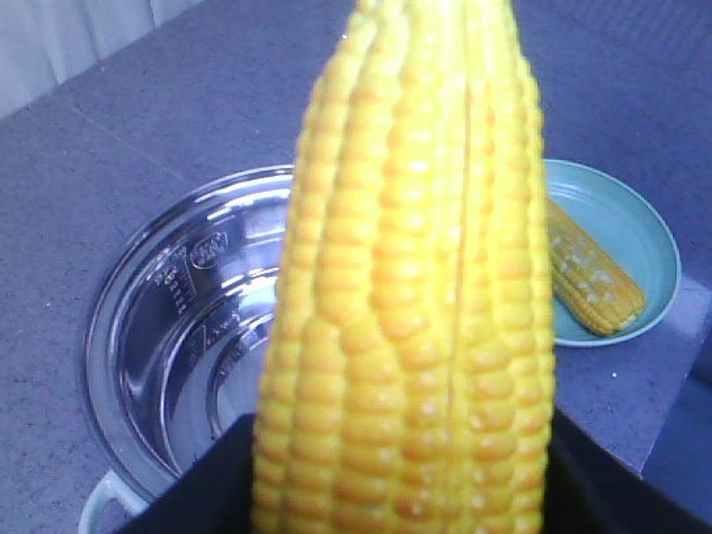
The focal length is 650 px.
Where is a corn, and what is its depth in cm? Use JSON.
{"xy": [404, 410], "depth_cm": 8.6}
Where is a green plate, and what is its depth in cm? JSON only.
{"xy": [618, 217], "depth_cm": 58.9}
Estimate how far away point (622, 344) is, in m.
0.527
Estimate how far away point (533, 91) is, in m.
0.100
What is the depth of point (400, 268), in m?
0.087
